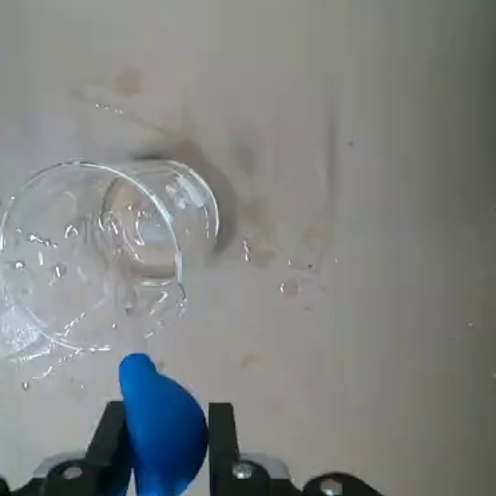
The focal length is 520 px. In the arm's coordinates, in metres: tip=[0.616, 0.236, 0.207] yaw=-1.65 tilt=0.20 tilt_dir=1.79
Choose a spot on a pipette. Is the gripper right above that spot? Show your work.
Pipette: at (161, 431)
Going straight down, the gripper lands at: (171, 426)
Gap right in the image ≈ 0.001 m
Gap up in the image ≈ 0.009 m
Image right, in the arm's axes = (cos(yaw), sin(yaw)) = (cos(-1.65), sin(-1.65)) = (-0.079, -0.997)
Image up, in the arm's axes = (-sin(yaw), cos(yaw)) = (0.997, -0.079)
Move = gap right × image right + gap up × image up = 0.001 × (-0.079, -0.997) + 0.009 × (0.997, -0.079) = (0.009, -0.002) m
Goal = tip + move = (0.616, 0.236) + (0.009, -0.002) = (0.625, 0.234) m
Distance to move = √(0.009² + (-0.002)²) = 0.009 m
Lined up (within 0.02 m)? 0.009 < 0.02, so yes
